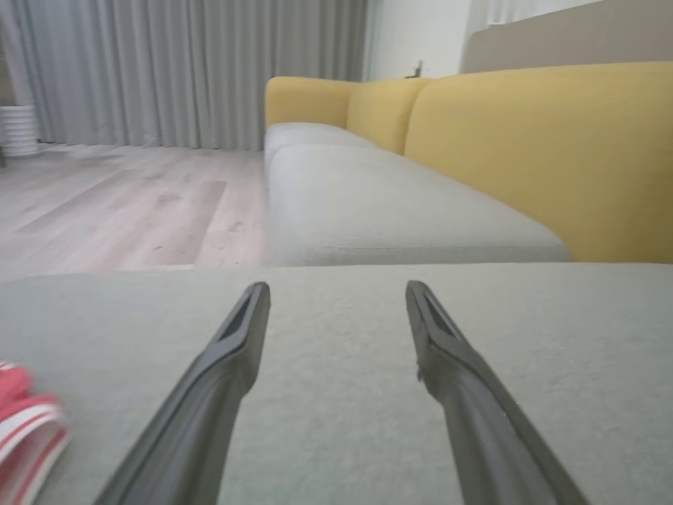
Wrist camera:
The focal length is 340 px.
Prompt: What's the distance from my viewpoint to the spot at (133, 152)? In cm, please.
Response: Somewhere near 291.6 centimetres.

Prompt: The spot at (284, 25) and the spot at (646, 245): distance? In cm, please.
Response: Somewhere around 340.2 centimetres.

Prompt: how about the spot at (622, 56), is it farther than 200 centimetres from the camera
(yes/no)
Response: no

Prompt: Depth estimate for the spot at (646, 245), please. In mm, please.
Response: The camera is 611 millimetres from the spot at (646, 245).

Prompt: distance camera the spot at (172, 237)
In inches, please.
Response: Looks like 53.5 inches.

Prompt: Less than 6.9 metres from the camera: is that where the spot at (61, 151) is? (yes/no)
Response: yes

